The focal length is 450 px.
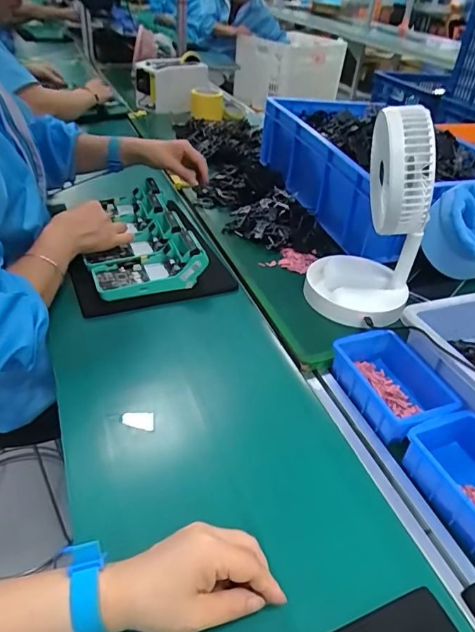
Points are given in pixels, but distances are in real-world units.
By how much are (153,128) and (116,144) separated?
640 millimetres

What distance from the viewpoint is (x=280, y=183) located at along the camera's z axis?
934 millimetres

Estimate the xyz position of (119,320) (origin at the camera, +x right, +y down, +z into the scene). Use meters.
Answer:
(-0.175, 0.007, 0.674)

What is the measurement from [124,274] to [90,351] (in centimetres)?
12.8

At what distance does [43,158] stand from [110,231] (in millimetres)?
194

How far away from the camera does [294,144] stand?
0.902 metres

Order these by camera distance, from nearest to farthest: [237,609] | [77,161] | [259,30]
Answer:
[237,609] → [77,161] → [259,30]

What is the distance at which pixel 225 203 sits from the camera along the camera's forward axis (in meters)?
0.930

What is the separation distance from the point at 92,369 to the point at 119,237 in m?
0.219

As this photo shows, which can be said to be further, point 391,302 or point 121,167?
point 121,167

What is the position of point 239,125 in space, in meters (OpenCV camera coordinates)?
(0.006, -0.477, 1.139)

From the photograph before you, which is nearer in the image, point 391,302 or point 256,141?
point 391,302

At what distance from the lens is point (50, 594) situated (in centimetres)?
33.3

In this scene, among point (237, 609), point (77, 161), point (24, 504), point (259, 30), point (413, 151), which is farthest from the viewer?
point (259, 30)

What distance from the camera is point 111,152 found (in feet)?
2.595

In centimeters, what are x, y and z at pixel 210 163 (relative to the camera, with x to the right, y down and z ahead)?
(-6.0, -34.5, 102.9)

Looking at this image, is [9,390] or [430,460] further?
[9,390]

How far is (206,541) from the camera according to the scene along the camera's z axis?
0.353m

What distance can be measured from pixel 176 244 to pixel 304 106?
18.99 inches

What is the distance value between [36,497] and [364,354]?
3.682 ft

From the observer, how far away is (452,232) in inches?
27.27

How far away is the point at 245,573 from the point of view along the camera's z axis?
352mm

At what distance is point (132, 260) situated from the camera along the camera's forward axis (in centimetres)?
72.0
